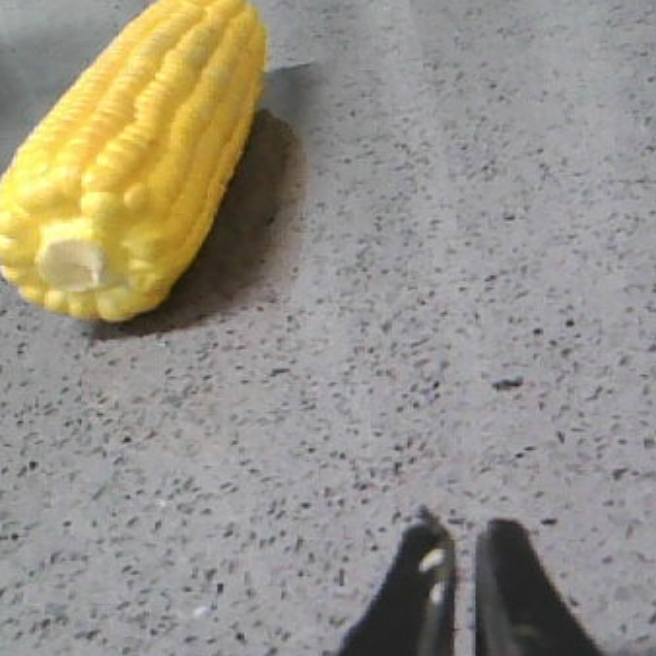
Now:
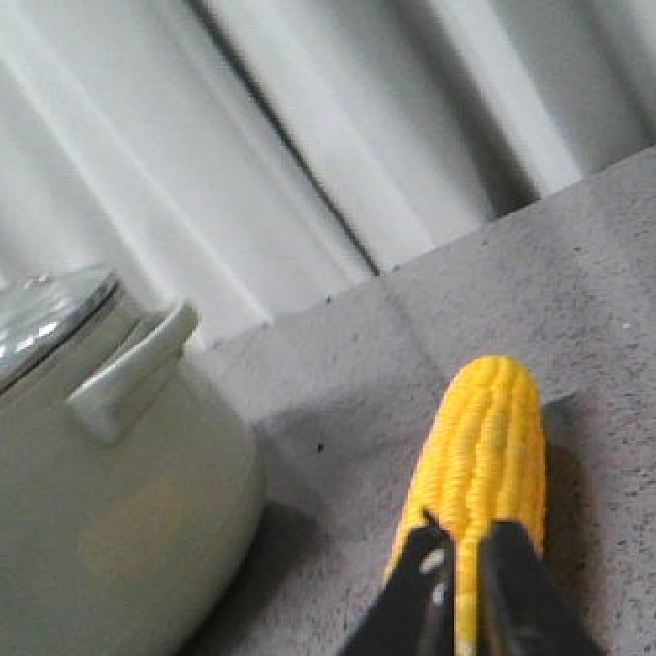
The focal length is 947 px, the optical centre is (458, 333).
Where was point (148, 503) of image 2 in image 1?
out of view
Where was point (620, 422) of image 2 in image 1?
[352, 95]
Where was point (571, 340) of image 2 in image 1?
[321, 15]
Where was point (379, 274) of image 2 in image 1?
out of view
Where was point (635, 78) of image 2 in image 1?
out of view
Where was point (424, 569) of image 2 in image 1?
on the gripper
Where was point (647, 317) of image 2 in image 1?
[410, 4]
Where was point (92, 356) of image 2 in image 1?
out of view
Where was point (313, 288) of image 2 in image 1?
out of view
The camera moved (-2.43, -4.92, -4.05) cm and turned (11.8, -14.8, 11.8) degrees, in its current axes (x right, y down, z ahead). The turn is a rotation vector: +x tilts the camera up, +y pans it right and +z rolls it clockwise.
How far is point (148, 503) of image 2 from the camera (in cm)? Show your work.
Same point in image 1: out of view, so can't triangulate
Depth ~ 38.0 cm
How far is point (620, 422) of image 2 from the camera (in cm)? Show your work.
Same point in image 1: (352, 95)
Lens distortion: small
With the camera's turn undone = (352, 95) rotated by (-11.8, 14.8, -11.8) degrees = (571, 295)
Shift in y = 295 - 422 = -127 px
Pixels from centre = 295 - 333 = -38 px
Depth = (focal length * move down - pixels from centre * move ahead) / shift = (947 * (-4.92) - (-38) * (-4.05)) / (-127) = (-4659.24 - 153.9) / (-127) = -4813.14 / (-127) = 37.9 cm
